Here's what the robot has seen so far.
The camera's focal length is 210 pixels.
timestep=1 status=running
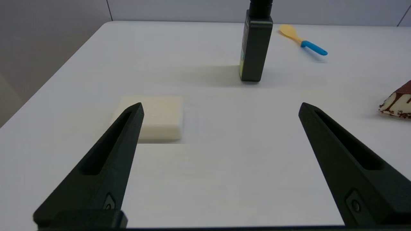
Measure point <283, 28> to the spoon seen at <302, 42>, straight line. 10.4 cm
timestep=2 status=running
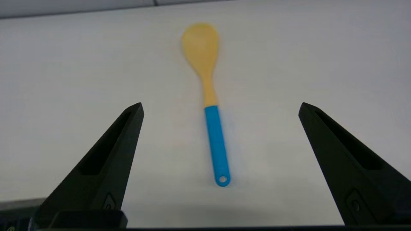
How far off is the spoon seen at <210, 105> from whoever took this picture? 22.2 cm
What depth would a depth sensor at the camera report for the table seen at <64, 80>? 25.7 cm
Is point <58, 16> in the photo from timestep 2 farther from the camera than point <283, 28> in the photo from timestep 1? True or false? False
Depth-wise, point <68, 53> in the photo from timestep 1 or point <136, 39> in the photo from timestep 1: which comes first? Point <136, 39> in the photo from timestep 1
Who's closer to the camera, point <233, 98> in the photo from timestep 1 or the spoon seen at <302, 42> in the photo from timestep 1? Point <233, 98> in the photo from timestep 1
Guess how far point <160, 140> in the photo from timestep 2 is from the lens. 22.0 cm
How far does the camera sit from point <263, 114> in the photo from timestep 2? 21.5 cm
